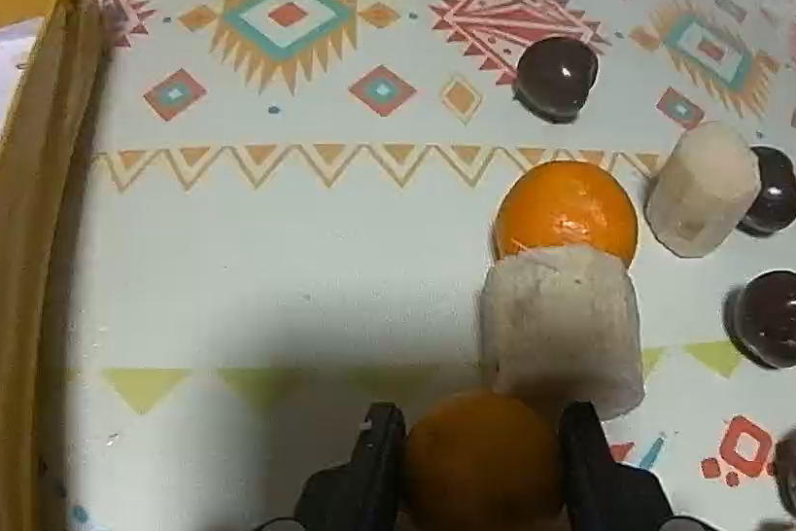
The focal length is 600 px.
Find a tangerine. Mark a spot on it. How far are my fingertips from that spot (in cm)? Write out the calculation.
Where the fingertips would meet: pixel (481, 420), depth ≈ 13.1 cm
Tangerine: pixel (561, 204), depth ≈ 14.1 cm
Forward = object depth - fingertip depth = 14.1 - 13.1 = 1.0 cm
Right of the fingertips ≈ 1.9 cm
Down from the fingertips ≈ -4.9 cm
Straight-line distance = √(forward² + right² + down²) = √(1.0² + 1.9² + (-4.9)²) = 5.3 cm
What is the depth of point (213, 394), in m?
0.128
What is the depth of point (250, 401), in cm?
13.0
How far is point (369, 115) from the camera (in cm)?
18.4
